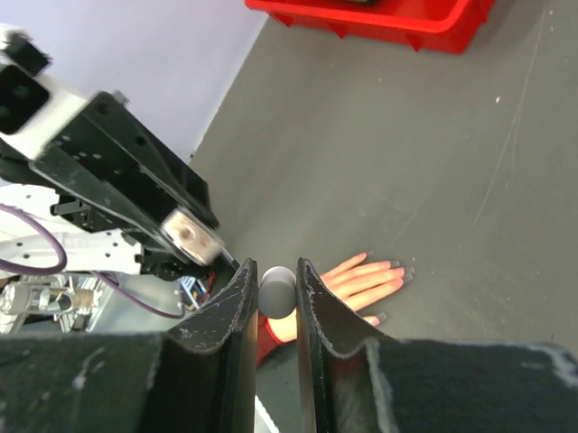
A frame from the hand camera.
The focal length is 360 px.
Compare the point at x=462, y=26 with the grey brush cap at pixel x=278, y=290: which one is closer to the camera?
The grey brush cap at pixel x=278, y=290 is closest.
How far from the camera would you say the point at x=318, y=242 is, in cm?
Looks like 53.0cm.
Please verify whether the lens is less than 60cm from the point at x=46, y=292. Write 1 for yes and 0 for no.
0
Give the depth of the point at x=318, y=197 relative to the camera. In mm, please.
Depth: 549mm.
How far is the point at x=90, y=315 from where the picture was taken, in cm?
Depth: 94.3cm.
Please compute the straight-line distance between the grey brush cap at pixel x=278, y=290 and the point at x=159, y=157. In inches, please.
Somewhere around 6.1in.
